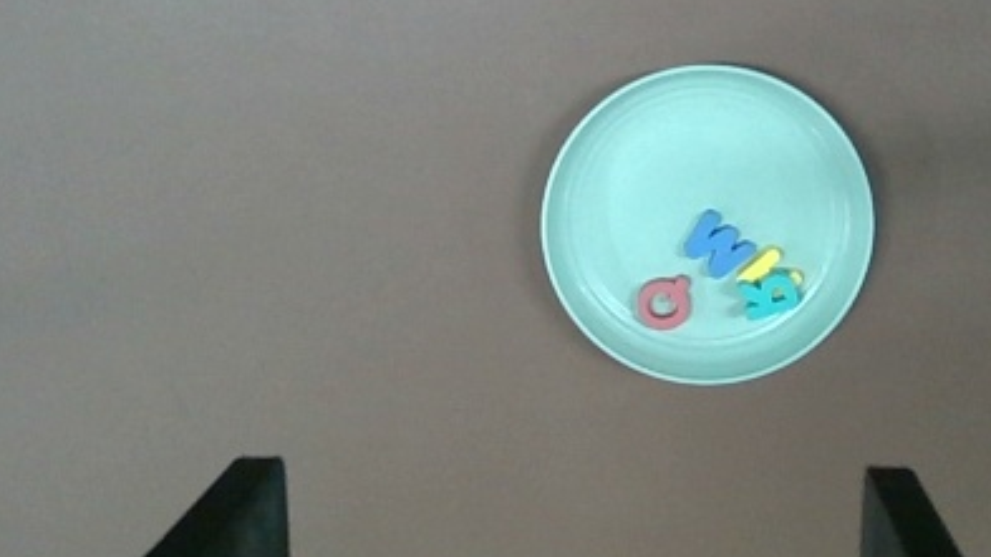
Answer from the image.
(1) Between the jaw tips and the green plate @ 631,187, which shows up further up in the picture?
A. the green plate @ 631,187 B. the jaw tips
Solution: A. the green plate @ 631,187
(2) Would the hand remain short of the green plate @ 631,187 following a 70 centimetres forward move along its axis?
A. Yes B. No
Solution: B. No
